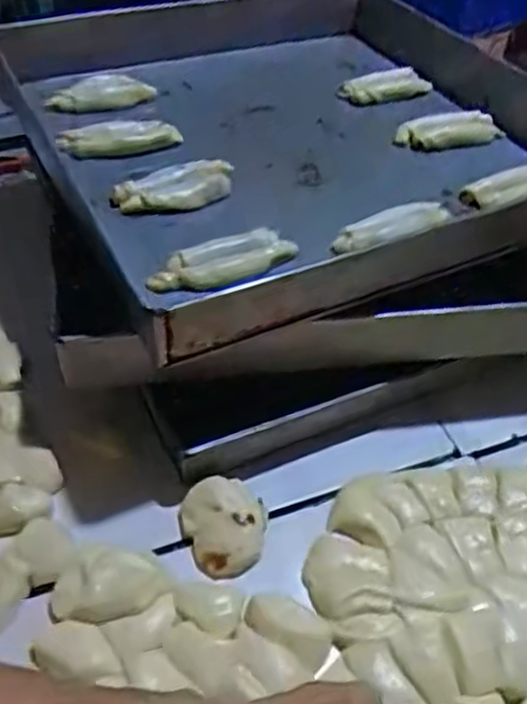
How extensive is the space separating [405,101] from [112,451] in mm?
490

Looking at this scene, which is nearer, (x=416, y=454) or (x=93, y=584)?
(x=93, y=584)

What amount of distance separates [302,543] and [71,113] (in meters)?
0.47

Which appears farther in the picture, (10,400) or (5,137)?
(5,137)

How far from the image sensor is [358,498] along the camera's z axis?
0.52 meters

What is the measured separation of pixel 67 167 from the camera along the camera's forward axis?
62.9 centimetres

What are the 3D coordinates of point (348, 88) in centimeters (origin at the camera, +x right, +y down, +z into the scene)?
(9.1, -28.6, 75.5)

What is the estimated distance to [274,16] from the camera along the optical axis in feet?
2.72

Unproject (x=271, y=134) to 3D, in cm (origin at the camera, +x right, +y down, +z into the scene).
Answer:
(0.7, -20.8, 66.4)

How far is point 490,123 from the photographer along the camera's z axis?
28.06 inches

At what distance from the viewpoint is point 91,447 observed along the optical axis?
1.833 feet

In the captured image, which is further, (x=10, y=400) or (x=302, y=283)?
(x=10, y=400)

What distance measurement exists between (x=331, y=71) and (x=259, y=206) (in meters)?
0.36

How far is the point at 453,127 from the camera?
0.70 meters

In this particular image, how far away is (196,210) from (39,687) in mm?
393

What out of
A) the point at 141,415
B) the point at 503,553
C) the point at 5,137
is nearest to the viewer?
the point at 503,553

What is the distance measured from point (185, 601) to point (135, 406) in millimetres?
155

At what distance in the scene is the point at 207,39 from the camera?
0.79 meters

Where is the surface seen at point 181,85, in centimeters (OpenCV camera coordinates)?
(-9.1, -29.4, 76.1)

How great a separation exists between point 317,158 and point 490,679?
0.45 meters

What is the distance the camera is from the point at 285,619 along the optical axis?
1.509ft

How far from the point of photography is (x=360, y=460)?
57.2 cm

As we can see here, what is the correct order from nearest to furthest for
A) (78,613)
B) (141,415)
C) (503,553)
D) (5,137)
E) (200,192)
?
(78,613) < (503,553) < (141,415) < (200,192) < (5,137)
